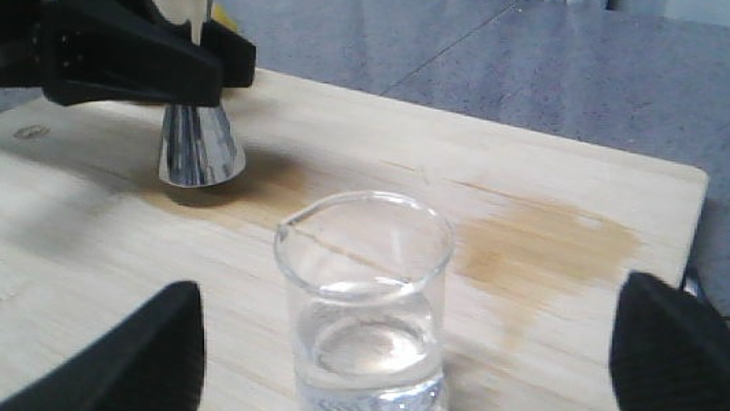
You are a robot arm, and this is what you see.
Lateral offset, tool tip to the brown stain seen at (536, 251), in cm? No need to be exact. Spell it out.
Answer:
Right by five centimetres
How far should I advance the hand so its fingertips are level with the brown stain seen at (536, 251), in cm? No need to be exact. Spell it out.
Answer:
Fifteen centimetres
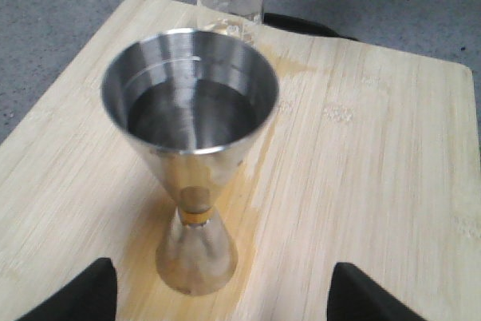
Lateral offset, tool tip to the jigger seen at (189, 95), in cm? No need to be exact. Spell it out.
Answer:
Left by one centimetre
